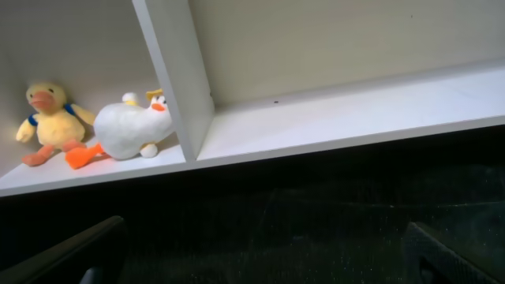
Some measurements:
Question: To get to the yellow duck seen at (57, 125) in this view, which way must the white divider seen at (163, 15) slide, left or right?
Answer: Left

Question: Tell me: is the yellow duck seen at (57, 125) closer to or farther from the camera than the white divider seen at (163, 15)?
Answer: Farther

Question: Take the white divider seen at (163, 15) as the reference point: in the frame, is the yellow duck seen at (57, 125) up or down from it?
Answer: Down

